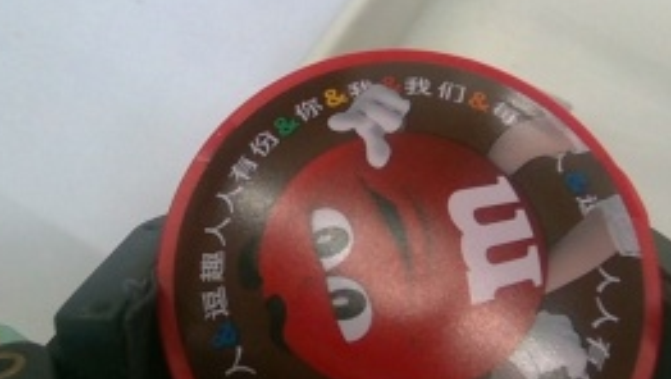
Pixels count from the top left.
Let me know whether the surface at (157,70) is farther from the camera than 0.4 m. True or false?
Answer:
false
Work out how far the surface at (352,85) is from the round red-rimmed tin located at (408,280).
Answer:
0.030 m
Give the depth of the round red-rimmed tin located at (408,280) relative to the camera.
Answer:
0.076 m
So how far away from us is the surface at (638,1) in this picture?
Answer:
0.181 m
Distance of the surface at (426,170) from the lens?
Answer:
0.081 m
